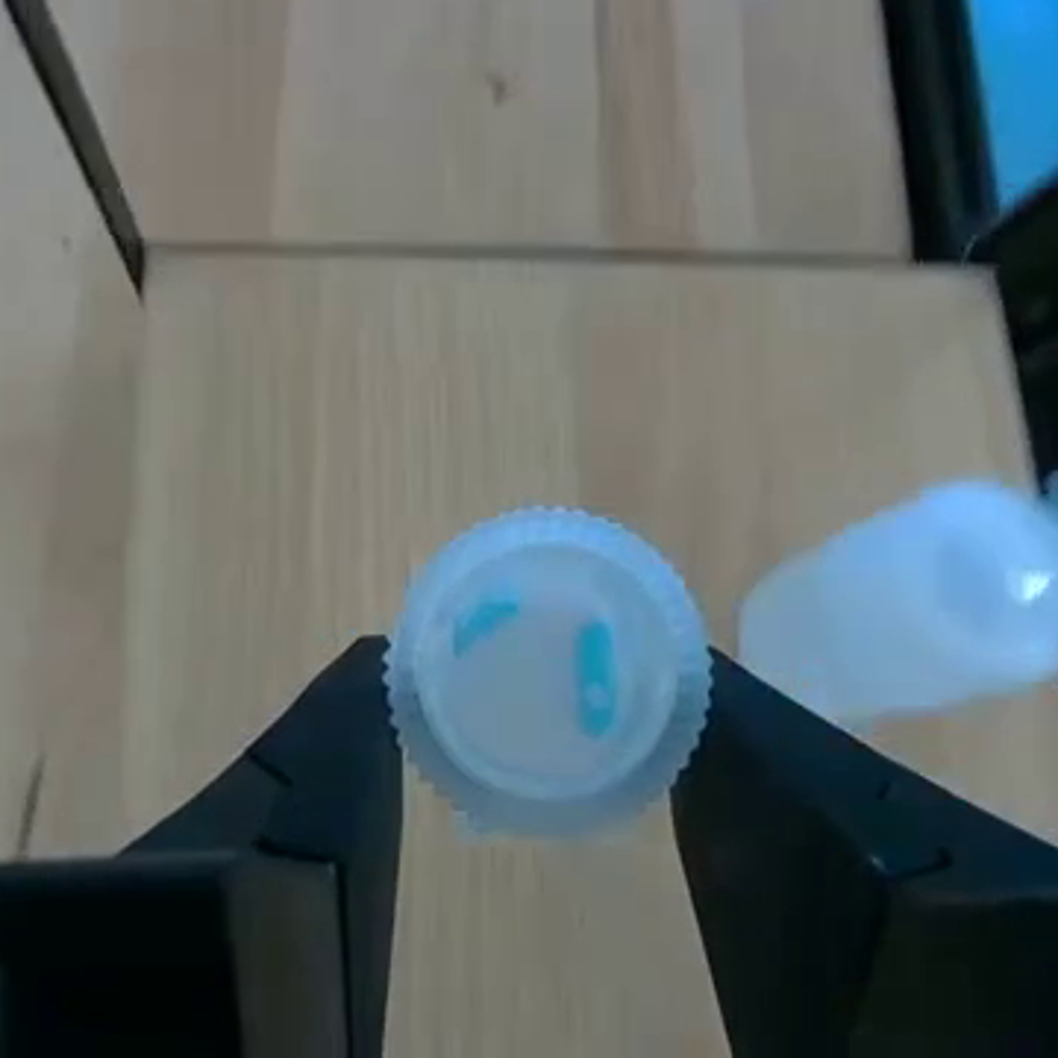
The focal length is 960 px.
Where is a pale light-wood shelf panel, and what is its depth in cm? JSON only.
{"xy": [389, 412], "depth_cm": 20.2}
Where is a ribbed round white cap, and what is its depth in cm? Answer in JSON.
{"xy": [551, 697], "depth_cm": 9.4}
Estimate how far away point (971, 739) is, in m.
0.194
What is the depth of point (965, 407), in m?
0.216
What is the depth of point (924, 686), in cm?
15.0
